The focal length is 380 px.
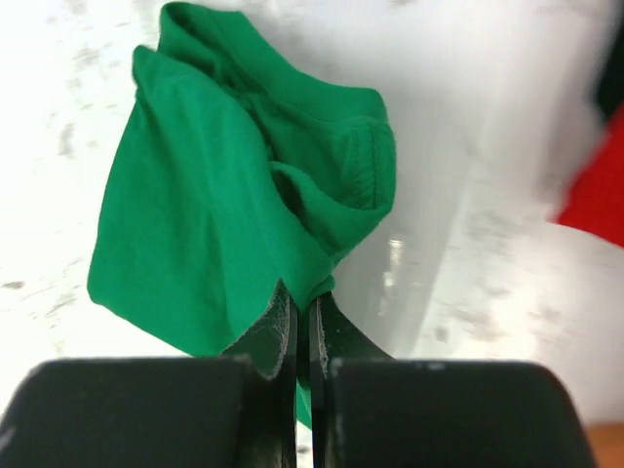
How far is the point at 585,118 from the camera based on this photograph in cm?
23.7

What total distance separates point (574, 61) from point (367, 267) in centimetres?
18.4

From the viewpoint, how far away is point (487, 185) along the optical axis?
0.833 ft

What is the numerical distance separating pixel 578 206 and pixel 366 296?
0.472 ft

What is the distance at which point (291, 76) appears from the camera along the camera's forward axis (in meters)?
0.233

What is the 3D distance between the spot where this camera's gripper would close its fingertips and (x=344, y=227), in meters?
0.029

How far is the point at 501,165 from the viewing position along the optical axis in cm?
25.0

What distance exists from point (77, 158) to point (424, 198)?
10.31 inches

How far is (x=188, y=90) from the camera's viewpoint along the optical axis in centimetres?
21.5

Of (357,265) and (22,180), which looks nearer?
(357,265)

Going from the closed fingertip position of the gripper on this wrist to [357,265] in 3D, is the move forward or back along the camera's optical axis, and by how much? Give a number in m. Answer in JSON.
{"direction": "forward", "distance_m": 0.128}

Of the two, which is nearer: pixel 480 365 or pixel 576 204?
pixel 480 365

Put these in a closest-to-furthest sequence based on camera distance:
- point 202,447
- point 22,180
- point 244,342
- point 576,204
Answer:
point 202,447, point 244,342, point 576,204, point 22,180

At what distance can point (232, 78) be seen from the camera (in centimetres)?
23.6

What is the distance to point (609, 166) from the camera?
0.639 feet

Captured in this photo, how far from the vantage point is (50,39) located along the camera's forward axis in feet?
0.905

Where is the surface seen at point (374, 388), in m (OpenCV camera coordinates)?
(0.005, 0.013, 0.032)

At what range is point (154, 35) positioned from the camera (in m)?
0.265

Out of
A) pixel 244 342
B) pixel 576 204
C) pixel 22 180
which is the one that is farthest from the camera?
pixel 22 180

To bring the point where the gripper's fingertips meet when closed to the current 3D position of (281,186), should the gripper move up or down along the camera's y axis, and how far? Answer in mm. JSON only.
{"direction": "up", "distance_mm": 41}

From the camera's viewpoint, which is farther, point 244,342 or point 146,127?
point 146,127

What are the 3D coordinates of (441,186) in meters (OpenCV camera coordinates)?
(0.089, -0.033, 0.258)

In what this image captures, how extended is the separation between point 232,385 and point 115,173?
25.8 cm

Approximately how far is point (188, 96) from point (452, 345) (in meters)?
0.245

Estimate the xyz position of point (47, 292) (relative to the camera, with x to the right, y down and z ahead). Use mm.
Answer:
(-223, 49, 320)

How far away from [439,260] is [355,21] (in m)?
0.169

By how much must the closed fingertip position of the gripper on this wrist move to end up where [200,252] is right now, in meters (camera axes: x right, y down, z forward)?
(-0.071, -0.009, 0.105)
